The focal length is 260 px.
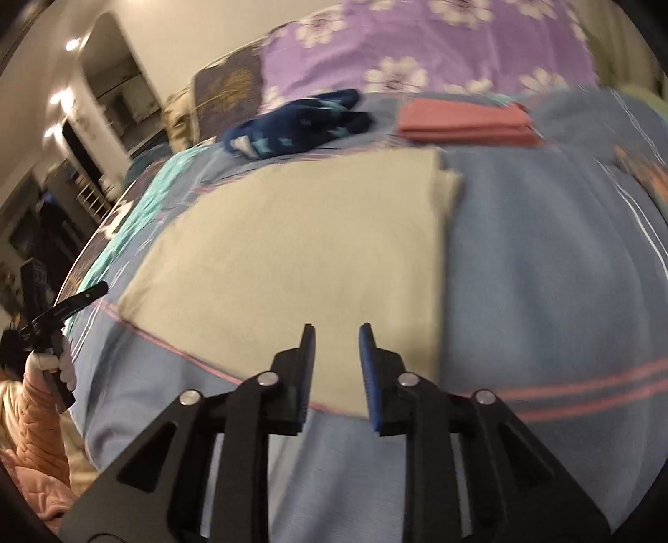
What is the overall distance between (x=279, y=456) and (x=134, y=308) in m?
0.308

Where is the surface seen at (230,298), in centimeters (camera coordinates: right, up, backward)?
(-10.4, -3.4, -23.6)

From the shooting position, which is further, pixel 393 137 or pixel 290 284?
pixel 393 137

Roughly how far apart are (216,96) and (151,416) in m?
1.398

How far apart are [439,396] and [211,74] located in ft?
5.113

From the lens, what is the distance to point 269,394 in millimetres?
75

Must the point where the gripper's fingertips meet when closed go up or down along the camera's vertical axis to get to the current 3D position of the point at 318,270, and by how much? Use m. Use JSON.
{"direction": "up", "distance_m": 0.031}

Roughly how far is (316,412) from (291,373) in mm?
86

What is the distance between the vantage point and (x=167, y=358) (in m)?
0.211

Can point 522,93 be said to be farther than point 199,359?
Yes

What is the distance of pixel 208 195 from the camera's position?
44.9cm

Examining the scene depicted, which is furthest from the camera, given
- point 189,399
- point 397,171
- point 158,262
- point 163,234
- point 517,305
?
point 163,234

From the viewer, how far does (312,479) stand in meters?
0.117

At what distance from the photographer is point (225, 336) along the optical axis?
0.679ft

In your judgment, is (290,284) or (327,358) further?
(290,284)

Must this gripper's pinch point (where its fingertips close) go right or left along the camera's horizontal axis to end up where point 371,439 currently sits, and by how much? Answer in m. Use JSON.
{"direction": "right", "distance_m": 0.020}

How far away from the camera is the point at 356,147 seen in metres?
0.366

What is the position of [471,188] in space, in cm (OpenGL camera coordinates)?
(13.7, 7.7, -22.4)

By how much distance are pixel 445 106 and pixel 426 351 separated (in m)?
0.361

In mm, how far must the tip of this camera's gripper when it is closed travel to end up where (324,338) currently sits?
51

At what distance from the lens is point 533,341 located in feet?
0.390

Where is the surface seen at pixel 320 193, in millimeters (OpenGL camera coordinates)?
(-17, 83, -292)

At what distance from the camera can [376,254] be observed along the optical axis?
0.673ft

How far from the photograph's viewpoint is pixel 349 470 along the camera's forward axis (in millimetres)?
117

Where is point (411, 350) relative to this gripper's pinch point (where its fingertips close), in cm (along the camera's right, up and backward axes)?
(4.7, -1.8, -2.0)

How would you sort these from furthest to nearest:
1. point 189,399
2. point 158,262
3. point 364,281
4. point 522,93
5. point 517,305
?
point 522,93
point 158,262
point 364,281
point 517,305
point 189,399

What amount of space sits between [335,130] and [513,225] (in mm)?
363
